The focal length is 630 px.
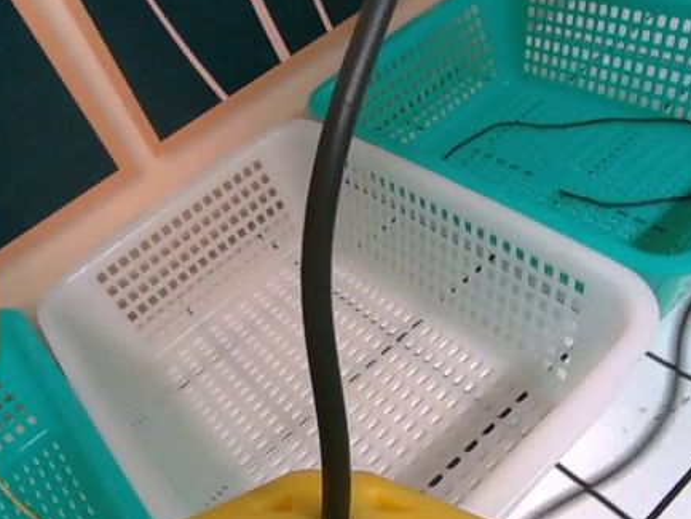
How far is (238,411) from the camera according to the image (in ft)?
1.527

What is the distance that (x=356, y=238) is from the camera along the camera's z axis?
0.532 metres

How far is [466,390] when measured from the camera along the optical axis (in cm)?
43.1

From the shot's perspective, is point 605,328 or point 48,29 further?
point 48,29

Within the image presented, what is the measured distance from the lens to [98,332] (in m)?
0.469

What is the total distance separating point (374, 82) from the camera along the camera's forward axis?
0.581 metres

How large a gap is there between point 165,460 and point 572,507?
0.871 feet

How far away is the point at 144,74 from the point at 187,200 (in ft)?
0.376

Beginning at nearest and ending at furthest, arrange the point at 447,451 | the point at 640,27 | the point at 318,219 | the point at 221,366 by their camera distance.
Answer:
the point at 318,219, the point at 447,451, the point at 221,366, the point at 640,27

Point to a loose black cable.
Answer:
[637, 120]

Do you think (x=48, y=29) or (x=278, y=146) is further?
(x=278, y=146)

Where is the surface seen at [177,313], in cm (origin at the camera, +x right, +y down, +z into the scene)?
(-14.1, 4.6, 52.4)

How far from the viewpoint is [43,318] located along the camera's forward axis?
1.436 feet

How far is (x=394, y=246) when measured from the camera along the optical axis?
19.41 inches

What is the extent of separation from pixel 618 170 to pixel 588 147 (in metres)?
0.039

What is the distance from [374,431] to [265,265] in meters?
0.198

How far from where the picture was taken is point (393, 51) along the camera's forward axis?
22.87 inches

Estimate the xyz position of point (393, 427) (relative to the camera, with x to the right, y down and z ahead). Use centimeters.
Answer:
(3.2, 11.2, 42.2)
